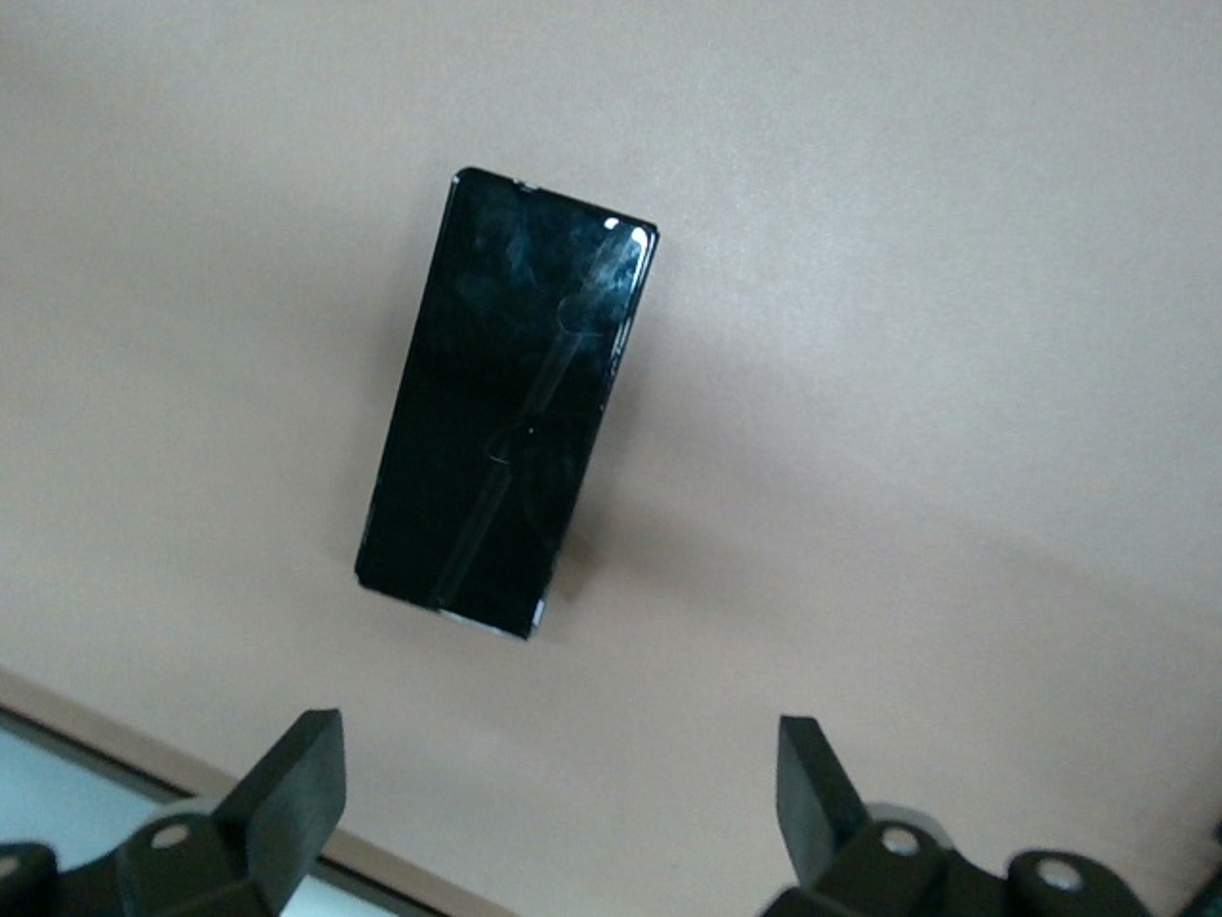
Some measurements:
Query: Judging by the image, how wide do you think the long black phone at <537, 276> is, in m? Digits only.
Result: 0.066
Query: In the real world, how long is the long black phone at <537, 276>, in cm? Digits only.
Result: 14.7
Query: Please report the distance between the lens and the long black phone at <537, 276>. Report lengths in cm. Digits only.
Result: 23.5
